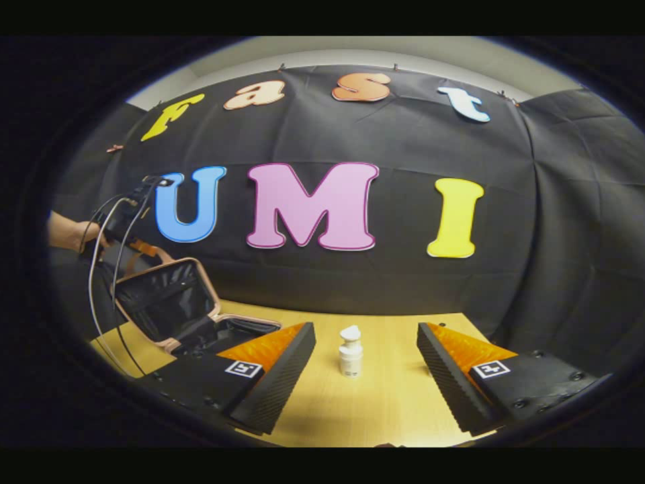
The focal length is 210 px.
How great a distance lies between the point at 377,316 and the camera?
2.006 feet

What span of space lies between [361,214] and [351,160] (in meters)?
0.171

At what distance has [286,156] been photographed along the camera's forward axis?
0.532 m

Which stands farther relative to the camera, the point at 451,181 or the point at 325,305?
the point at 325,305

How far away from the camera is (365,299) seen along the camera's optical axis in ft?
1.972

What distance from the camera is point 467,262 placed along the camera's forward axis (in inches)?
20.48

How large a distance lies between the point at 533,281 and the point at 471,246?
0.380 metres

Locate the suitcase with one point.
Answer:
(228,333)

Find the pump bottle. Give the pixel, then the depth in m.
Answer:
(351,351), 0.324 m

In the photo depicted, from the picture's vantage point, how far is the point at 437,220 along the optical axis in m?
0.506

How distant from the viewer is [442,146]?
1.492 ft

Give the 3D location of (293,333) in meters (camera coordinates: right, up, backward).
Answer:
(-0.023, -0.070, -0.125)

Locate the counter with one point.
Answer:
[363,410]

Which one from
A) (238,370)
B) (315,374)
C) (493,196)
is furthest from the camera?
(493,196)

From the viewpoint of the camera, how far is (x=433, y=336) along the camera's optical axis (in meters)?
0.099

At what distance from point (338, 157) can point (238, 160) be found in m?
0.338

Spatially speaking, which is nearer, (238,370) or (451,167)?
(238,370)

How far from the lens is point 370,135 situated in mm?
486

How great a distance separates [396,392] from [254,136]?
87.1 centimetres

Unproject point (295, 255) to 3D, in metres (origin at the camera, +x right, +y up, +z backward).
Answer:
(-0.080, -0.042, -0.592)
